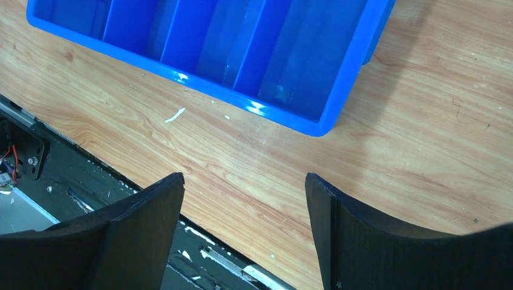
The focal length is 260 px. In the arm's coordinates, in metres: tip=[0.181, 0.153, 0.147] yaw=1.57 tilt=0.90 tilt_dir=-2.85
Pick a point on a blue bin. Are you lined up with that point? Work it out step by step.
Blue bin: at (271, 54)
Spot straight below the gripper: (292, 160)
Error right in the picture ~ -0.019 m
Error up in the picture ~ 0.110 m
Picture right, in the arm's axes = (cos(yaw), sin(yaw)) = (cos(1.57), sin(1.57)) = (0.001, 1.000)
Picture up, in the arm's axes = (-sin(yaw), cos(yaw)) = (-1.000, 0.001)
Move = error right * picture right + error up * picture up = -0.019 * (0.001, 1.000) + 0.110 * (-1.000, 0.001) = (-0.110, -0.019) m
New position = tip + move = (0.181, 0.153) + (-0.110, -0.019) = (0.071, 0.134) m
Distance to move = sqrt((-0.110)**2 + (-0.019)**2) = 0.112 m
Lined up (within 0.02 m)? 0.112 >= 0.02, so no
